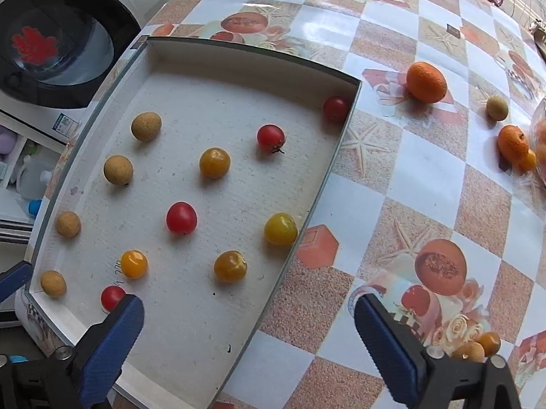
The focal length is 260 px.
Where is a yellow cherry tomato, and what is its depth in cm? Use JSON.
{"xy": [132, 262], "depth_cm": 18.0}
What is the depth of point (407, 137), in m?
0.18
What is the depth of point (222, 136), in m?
0.20
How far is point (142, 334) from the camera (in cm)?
19.0
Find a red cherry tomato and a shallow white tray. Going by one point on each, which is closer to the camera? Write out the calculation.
Red cherry tomato: pixel (182, 218), depth ≈ 17.7 cm
Shallow white tray: pixel (213, 93), depth ≈ 21.0 cm
Compare the depths: 17.7 < 21.0
Closer to the camera: red cherry tomato
